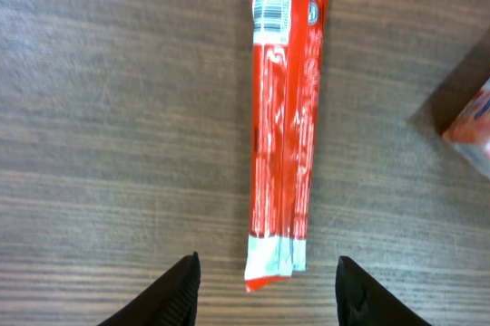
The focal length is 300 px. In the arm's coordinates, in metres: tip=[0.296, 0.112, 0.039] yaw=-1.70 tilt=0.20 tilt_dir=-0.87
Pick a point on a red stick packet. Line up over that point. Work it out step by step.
Red stick packet: pixel (289, 19)
Spot straight below the gripper: (257, 224)
Offset right in the image ≈ 0.014 m
Offset up in the image ≈ 0.081 m
Image right, in the arm's axes = (cos(yaw), sin(yaw)) = (cos(-1.70), sin(-1.70)) = (-0.129, -0.992)
Image up, in the arm's axes = (-sin(yaw), cos(yaw)) = (0.992, -0.129)
Move = offset right * image right + offset up * image up = 0.014 * (-0.129, -0.992) + 0.081 * (0.992, -0.129) = (0.079, -0.024) m
Target = tip + move = (0.296, 0.112) + (0.079, -0.024) = (0.375, 0.088) m
Distance to move = sqrt(0.079^2 + (-0.024)^2) = 0.083 m
Already lined up (within 0.02 m)? 0.083 >= 0.02, so no
